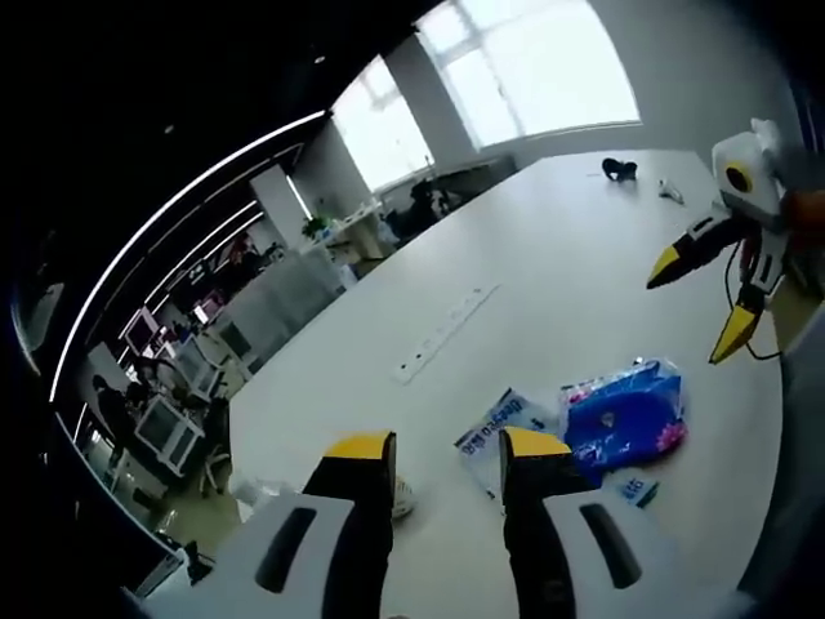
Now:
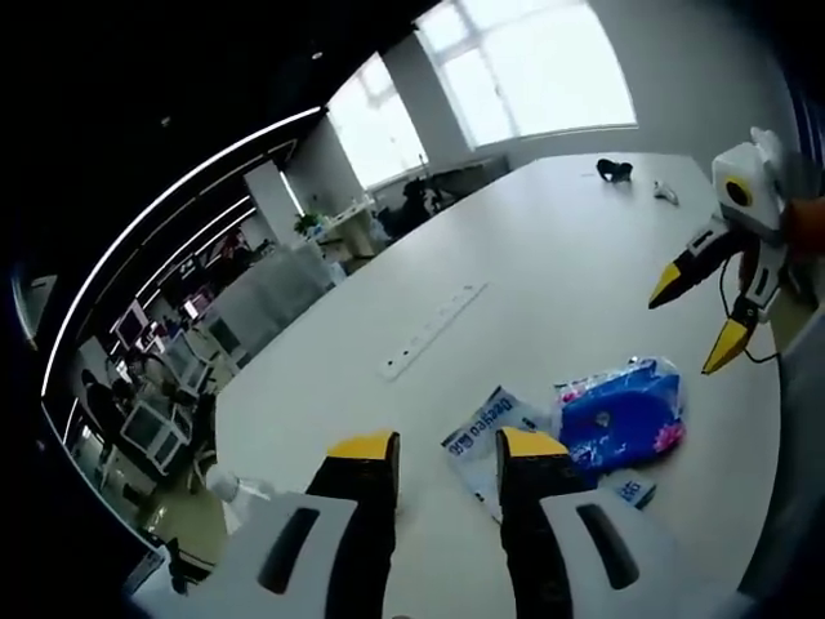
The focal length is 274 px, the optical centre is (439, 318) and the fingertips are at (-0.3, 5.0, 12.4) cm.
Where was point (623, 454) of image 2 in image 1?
[627, 453]
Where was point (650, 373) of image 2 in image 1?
[653, 374]
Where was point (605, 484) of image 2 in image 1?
[609, 482]
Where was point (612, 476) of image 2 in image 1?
[617, 474]
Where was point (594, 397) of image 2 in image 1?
[600, 398]
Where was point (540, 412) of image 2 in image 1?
[549, 412]
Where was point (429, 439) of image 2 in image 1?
[443, 439]
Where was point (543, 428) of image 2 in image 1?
[551, 428]
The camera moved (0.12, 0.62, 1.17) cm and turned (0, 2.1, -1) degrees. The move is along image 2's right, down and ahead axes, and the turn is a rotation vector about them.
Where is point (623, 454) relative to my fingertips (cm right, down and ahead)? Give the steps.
Match in image 1: (627, 453)
Lens distortion: too large to triangulate
Depth ~ 18.4 cm
Right of the camera ~ 16.7 cm
Down from the camera ~ 12.4 cm
Offset = (right, down, depth) - fingertips = (16.7, 12.4, 18.4) - (-0.3, 5.0, 12.4) = (17.0, 7.4, 6.0) cm
Between the fingers? no
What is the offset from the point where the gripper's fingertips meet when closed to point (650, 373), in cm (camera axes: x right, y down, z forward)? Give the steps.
Match in image 1: (653, 374)
Lens distortion: too large to triangulate
Depth ~ 22.0 cm
Right of the camera ~ 22.1 cm
Down from the camera ~ 5.8 cm
Offset = (right, down, depth) - fingertips = (22.1, 5.8, 22.0) - (-0.3, 5.0, 12.4) = (22.4, 0.8, 9.6) cm
Between the fingers? no
